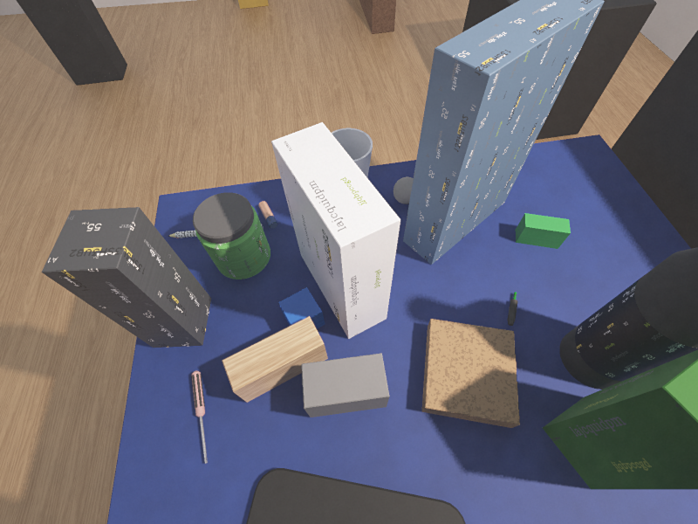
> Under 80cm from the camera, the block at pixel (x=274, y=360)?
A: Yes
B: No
A: Yes
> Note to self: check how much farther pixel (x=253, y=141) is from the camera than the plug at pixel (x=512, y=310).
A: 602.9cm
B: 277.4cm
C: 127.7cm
C: 127.7cm
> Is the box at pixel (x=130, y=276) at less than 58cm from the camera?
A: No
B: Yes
B: Yes
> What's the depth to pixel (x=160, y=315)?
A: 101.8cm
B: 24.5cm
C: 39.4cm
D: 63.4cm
C: 39.4cm
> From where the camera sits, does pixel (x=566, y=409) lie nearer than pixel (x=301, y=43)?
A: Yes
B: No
A: Yes
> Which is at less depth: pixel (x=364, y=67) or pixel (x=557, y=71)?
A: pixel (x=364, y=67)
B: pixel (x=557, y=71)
B: pixel (x=557, y=71)
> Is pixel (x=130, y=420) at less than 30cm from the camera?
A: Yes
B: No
B: No
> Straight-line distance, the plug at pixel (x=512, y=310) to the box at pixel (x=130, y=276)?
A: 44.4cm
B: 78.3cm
A: 44.4cm
